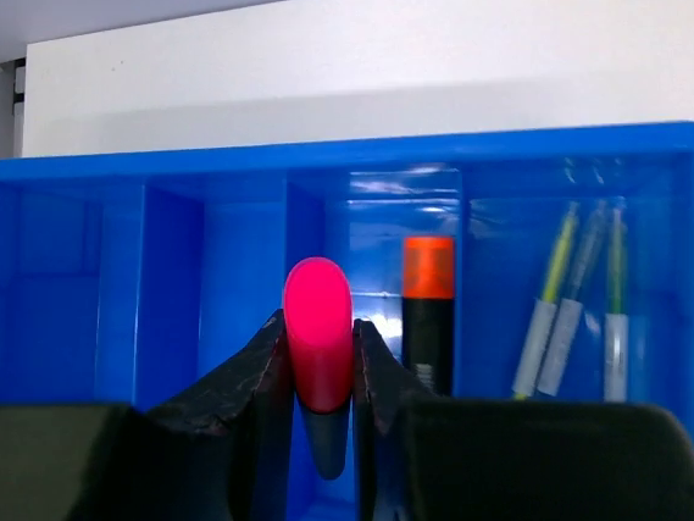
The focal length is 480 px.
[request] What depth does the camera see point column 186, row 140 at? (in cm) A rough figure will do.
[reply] 33
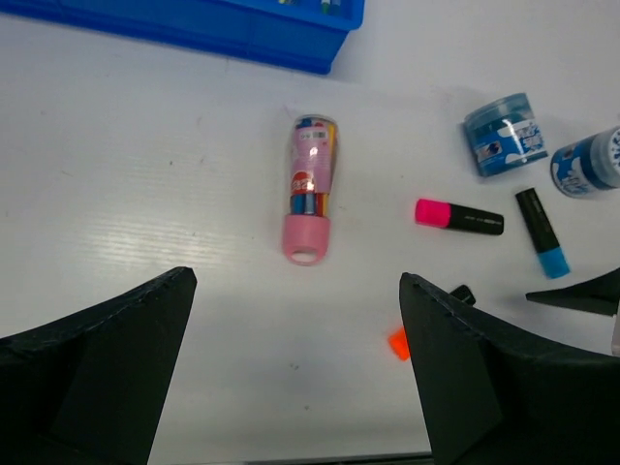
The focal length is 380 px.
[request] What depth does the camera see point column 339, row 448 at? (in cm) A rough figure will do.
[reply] 36
